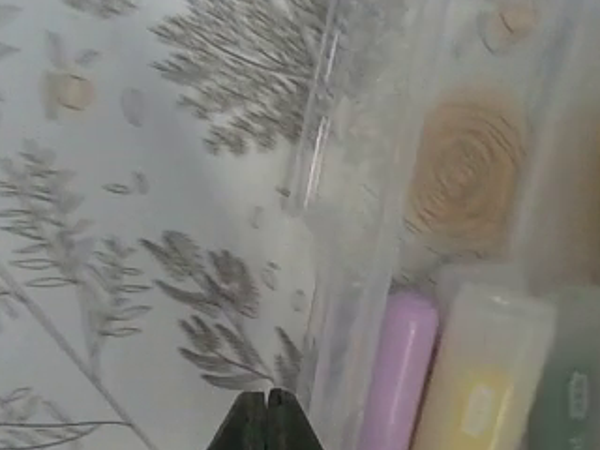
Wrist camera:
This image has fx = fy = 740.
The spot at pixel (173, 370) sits 187 mm from the camera.
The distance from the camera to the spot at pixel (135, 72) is 177 mm.
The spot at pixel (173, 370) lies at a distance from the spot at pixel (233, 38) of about 84 mm.
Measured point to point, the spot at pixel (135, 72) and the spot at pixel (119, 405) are 83 mm apart.
